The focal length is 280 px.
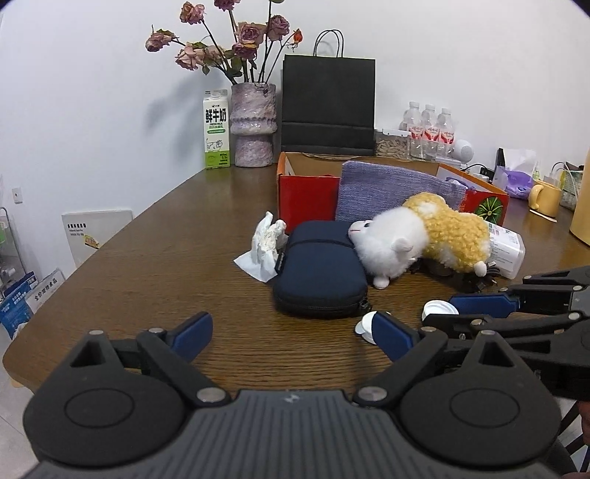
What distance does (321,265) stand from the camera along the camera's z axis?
0.704 feet

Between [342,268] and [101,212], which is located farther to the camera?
[101,212]

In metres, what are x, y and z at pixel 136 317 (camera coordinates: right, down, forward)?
(-0.126, 0.057, 0.191)

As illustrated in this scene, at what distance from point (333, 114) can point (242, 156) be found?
280 millimetres

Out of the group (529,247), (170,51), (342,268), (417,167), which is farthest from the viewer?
(170,51)

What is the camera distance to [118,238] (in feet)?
1.049

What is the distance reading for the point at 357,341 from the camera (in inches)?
6.94

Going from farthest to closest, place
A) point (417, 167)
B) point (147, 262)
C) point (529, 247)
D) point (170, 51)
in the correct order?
1. point (170, 51)
2. point (417, 167)
3. point (529, 247)
4. point (147, 262)

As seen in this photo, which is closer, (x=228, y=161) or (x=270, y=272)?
(x=270, y=272)

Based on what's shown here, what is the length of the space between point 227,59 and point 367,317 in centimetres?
73.4

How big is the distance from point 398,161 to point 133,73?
0.890m

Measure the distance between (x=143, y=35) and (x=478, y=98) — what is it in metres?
1.190

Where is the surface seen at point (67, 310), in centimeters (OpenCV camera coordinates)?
(-20.5, 5.9, 18.4)

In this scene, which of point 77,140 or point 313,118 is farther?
point 77,140

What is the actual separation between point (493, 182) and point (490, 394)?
892mm

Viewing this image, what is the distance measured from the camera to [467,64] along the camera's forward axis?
25.85 inches

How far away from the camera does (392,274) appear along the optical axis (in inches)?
8.77

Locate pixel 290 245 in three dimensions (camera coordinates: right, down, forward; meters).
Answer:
(-0.002, -0.001, 0.254)

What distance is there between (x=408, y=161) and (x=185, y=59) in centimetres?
55.7

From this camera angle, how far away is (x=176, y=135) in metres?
0.801

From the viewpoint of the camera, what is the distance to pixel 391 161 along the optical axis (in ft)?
1.644

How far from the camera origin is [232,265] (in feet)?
0.876

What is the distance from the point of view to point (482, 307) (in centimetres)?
16.6
